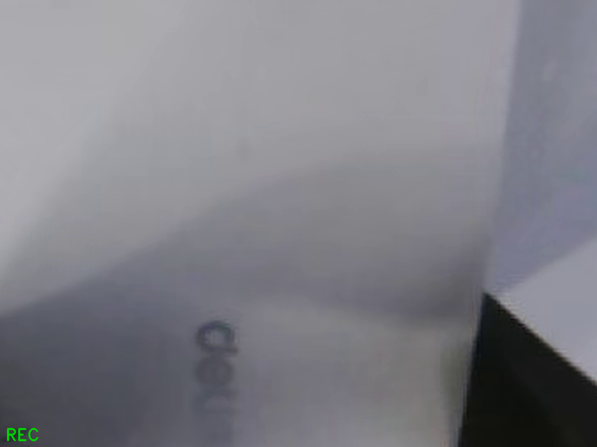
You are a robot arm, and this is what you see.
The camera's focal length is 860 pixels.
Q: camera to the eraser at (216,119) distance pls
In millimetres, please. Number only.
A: 88
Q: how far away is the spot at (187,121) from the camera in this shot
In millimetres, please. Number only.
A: 88
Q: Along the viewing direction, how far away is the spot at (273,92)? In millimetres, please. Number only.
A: 88
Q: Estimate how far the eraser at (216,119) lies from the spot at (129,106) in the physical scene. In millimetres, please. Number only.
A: 9
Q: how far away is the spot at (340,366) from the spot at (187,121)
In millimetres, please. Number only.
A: 34
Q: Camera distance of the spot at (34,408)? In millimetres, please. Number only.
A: 100
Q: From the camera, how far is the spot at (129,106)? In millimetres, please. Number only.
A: 87
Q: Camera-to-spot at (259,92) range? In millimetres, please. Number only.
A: 87
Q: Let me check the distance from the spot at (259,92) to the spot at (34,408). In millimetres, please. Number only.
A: 46
